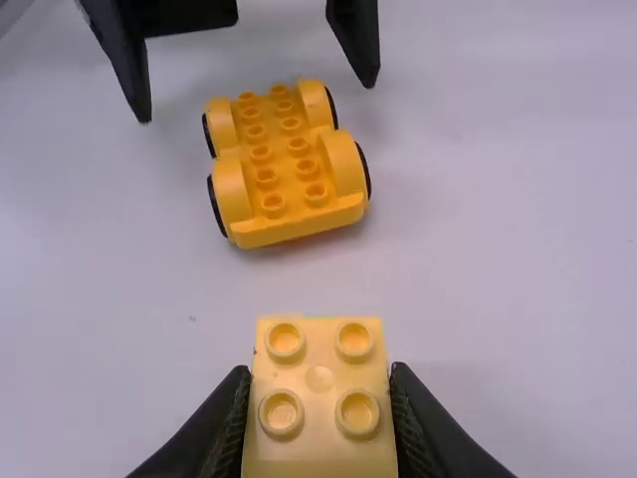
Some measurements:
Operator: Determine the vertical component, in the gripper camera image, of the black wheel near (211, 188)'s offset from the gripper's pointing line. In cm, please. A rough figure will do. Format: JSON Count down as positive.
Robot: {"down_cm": -3}
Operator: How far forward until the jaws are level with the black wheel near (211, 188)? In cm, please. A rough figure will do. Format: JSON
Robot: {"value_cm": 7}
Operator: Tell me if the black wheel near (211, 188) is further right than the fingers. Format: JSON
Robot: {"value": false}
